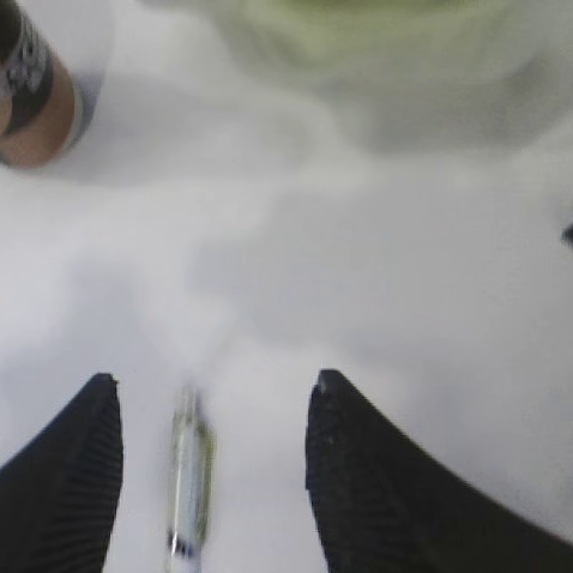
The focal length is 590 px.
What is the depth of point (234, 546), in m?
0.224
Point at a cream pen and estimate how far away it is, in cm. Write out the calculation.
Position in the image: (188, 480)
Opposite edges: (168, 479), (211, 481)
Apparent span = √((211 − 168)² + (481 − 479)²) = 43 px
Physical span ≈ 1.7 cm
Distance from the camera = focal length × physical span / apparent span = 590 × 1.7 / 43 = 23.3 cm
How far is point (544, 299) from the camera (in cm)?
22.8
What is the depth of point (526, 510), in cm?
21.1
